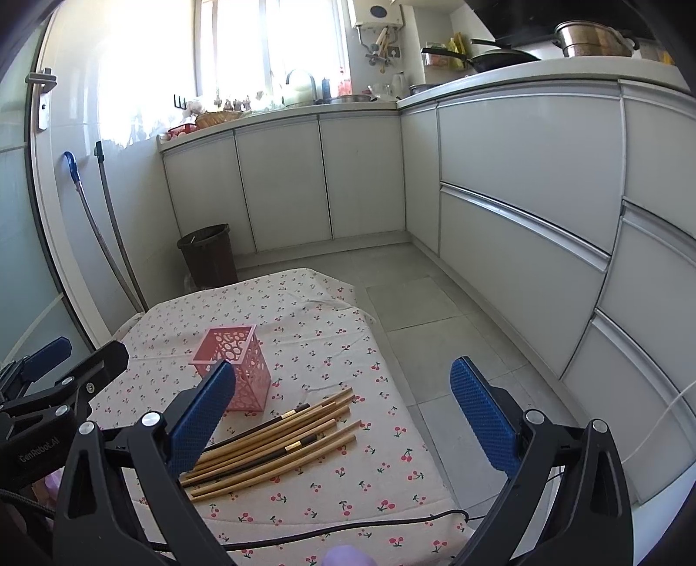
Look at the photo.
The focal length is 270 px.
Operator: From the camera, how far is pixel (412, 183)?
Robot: 119.4 centimeters
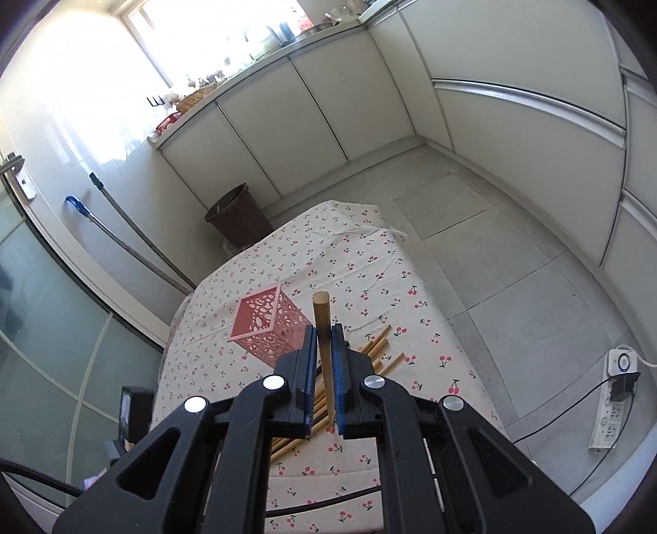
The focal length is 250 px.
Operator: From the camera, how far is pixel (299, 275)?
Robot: 48.7 centimeters
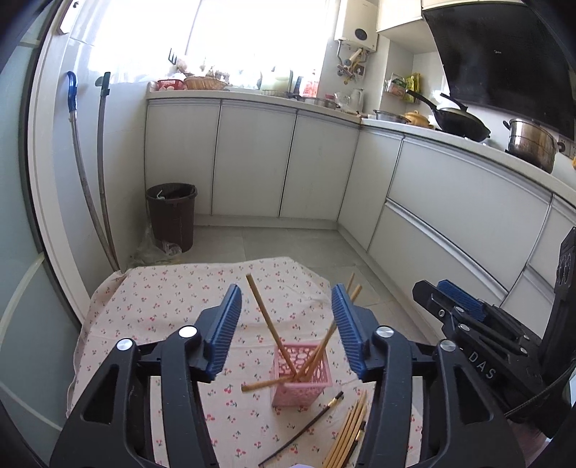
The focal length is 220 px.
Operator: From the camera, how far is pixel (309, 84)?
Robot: 147.4 centimeters
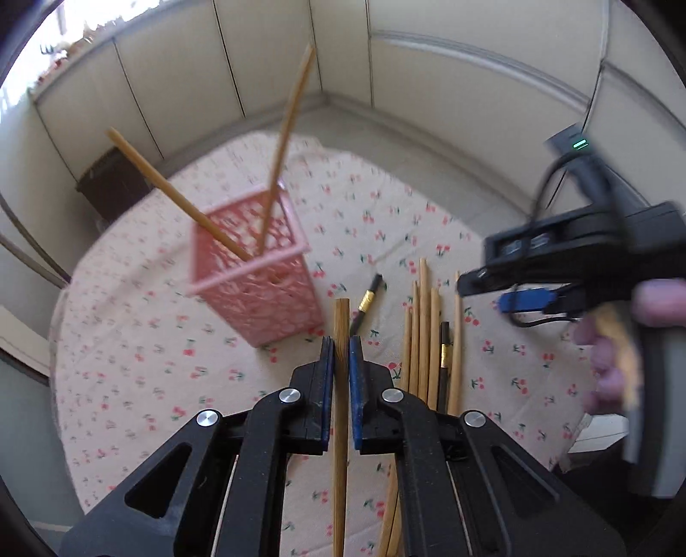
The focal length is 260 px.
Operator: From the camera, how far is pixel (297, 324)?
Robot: 21.0 centimeters
